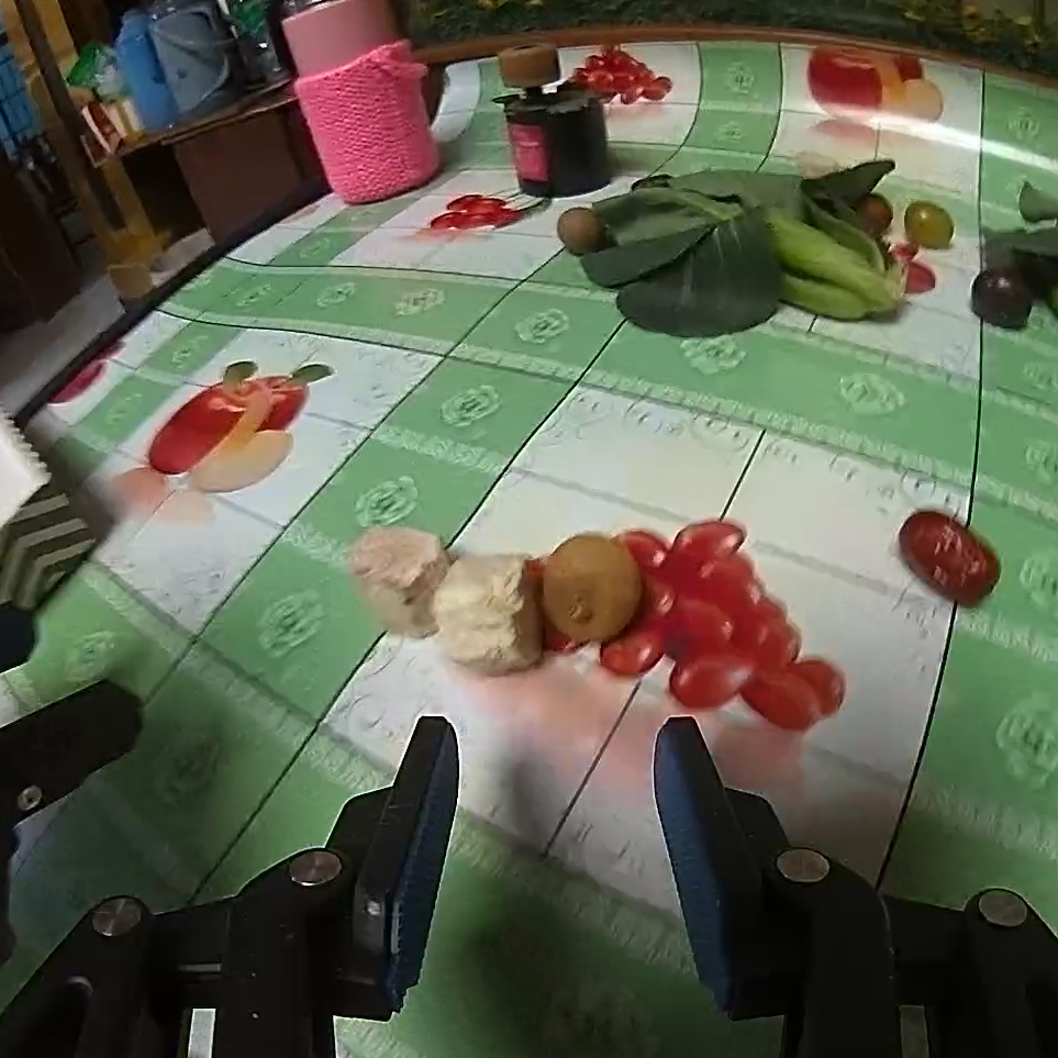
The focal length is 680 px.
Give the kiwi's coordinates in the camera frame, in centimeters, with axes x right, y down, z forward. (1.1, 0.8, 15.4)
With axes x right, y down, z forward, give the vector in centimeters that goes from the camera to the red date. (9.9, -0.3, 14.7)
